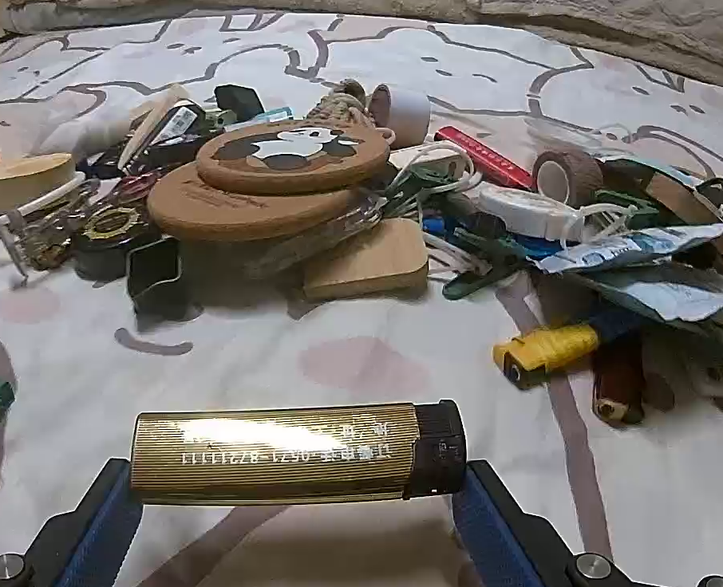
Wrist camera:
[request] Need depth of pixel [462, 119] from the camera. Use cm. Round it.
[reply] approximately 37 centimeters
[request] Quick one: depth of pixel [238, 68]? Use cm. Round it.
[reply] approximately 47 centimeters
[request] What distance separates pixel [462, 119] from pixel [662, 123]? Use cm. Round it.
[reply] approximately 25 centimeters
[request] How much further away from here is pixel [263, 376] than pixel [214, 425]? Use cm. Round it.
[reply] approximately 7 centimeters
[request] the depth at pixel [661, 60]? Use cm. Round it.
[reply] approximately 64 centimeters
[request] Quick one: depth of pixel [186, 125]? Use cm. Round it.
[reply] approximately 30 centimeters
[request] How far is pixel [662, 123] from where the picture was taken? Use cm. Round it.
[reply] approximately 43 centimeters
